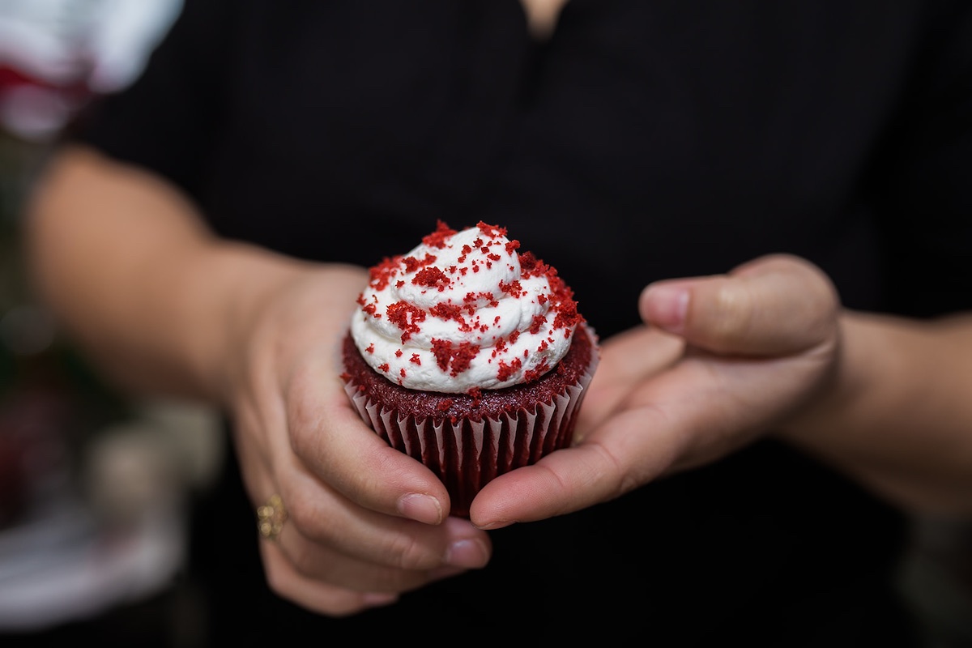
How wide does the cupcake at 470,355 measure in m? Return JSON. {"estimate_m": 0.068}
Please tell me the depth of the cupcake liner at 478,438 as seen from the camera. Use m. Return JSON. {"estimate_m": 0.287}
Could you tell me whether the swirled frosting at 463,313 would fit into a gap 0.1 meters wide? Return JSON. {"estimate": true}
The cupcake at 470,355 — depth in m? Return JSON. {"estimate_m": 0.271}
